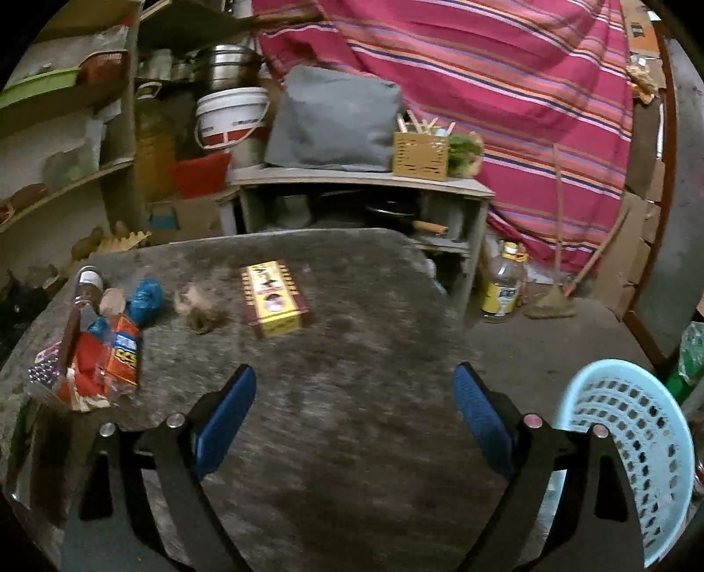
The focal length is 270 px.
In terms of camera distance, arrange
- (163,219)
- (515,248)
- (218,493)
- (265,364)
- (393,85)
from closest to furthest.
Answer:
(218,493), (265,364), (393,85), (163,219), (515,248)

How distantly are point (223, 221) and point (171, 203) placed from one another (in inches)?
8.60

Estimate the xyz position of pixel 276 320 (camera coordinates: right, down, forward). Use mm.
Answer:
(-73, 30, 251)

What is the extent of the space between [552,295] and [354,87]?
1215 millimetres

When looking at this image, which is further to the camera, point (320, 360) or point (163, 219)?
point (163, 219)

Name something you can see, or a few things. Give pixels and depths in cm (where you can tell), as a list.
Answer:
- yellow box [274, 299]: 27.3 cm
- light blue basket [633, 445]
- orange snack wrapper [121, 352]

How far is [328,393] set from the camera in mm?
200

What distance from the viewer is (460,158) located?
2.501 feet

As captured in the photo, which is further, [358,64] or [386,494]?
[358,64]

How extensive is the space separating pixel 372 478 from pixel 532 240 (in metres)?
1.31

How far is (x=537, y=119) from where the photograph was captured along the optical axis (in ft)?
2.59

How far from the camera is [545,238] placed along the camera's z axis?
3.458 feet

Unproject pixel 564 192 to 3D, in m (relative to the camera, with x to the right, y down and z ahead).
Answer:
(1.005, -0.461, 0.936)

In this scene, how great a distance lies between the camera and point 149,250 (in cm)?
41.2

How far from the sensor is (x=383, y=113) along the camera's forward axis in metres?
0.66

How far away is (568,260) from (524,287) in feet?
1.10

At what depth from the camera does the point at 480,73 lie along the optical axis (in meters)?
0.73

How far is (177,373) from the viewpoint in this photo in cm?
20.7
